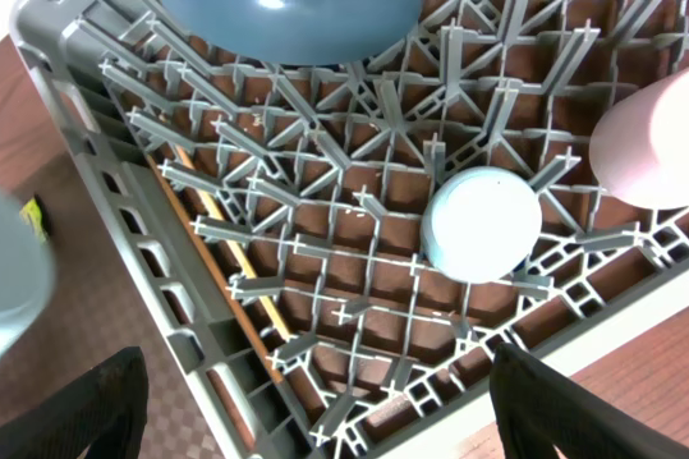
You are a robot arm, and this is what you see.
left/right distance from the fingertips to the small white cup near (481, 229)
Right: 85 millimeters.
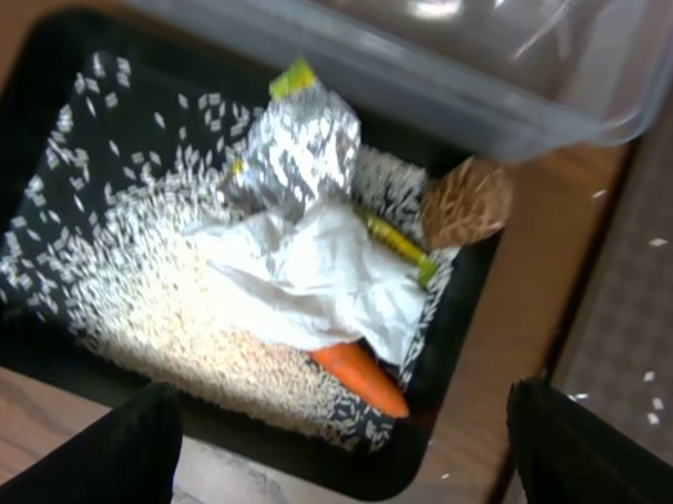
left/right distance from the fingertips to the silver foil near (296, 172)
Left: 26 millimeters.
